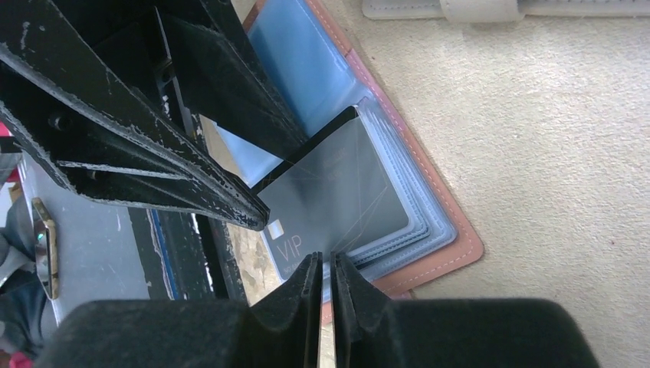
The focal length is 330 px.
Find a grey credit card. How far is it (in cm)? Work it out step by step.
Pixel: (333, 201)
Edges: (301, 159), (347, 252)
Size in the image = sqrt((347 - 301)**2 + (252 - 159)**2) = 104 px
Physical size ~ 4.9 cm
Distance from the camera = focal length * physical size / size in the image = 330 * 4.9 / 104 = 15.5 cm
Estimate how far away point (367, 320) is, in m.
0.07
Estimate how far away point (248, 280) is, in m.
0.23
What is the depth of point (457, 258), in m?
0.13
